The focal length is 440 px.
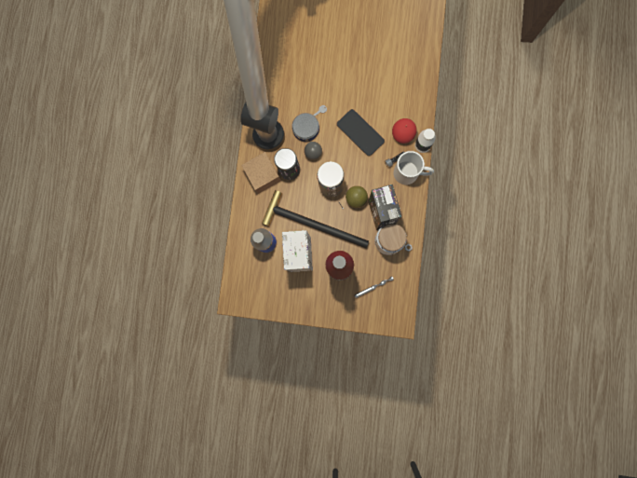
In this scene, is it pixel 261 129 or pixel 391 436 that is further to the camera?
pixel 391 436

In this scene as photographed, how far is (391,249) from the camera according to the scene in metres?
1.222

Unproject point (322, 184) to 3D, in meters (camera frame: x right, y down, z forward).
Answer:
(0.012, -0.155, 1.235)

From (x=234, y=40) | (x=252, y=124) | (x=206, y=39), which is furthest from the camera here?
(x=206, y=39)

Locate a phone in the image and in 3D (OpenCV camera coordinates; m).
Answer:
(360, 132), at (0.132, -0.331, 1.369)

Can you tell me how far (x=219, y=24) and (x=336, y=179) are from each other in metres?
1.706

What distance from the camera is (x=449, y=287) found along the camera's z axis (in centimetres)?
221.6

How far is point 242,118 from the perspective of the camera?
47.31 inches

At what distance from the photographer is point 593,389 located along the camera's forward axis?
2126 mm

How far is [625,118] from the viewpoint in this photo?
226.5 cm

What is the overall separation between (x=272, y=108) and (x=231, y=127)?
1.259 meters

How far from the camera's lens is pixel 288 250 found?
1188 mm

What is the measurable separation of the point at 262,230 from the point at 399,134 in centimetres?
49.8

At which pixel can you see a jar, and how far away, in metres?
[390, 239], 1.225 metres

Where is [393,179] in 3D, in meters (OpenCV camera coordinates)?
(0.230, -0.184, 1.356)

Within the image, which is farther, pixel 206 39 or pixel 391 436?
pixel 206 39

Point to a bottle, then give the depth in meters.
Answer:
(339, 265), 1.034 meters

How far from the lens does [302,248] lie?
3.894 ft

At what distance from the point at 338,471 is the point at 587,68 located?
2397 millimetres

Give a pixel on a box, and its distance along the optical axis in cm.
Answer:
[261,172], 132.3 cm

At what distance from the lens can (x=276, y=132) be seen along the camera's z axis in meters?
1.337
